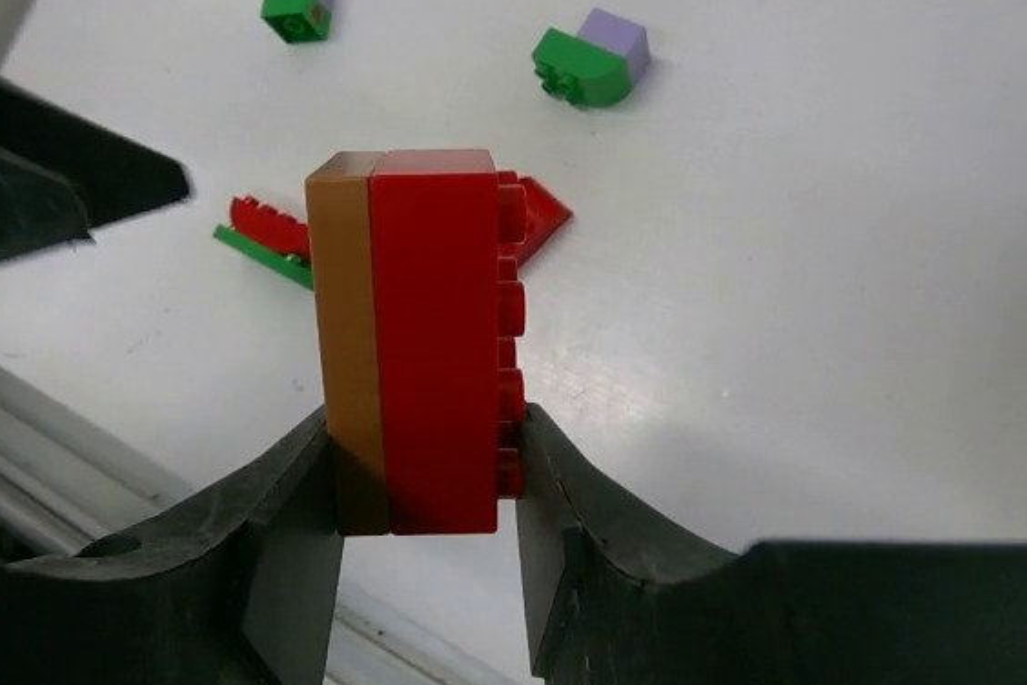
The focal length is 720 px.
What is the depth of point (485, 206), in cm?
10.7
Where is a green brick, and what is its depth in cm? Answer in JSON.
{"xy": [295, 15], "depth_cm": 45.0}
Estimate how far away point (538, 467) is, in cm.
11.1
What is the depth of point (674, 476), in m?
0.34
